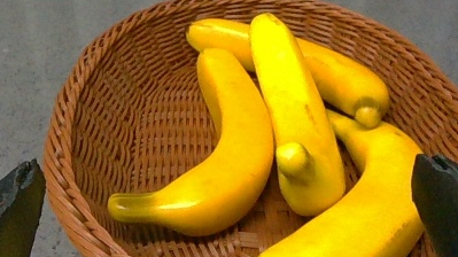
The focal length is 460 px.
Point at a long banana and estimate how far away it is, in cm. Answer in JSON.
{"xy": [308, 155], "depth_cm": 22.7}
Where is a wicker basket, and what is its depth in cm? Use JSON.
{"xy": [132, 126], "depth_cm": 34.8}
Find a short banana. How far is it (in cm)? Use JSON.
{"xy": [214, 193], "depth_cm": 25.7}
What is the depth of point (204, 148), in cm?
33.5
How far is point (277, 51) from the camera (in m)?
0.338
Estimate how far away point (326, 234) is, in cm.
22.1
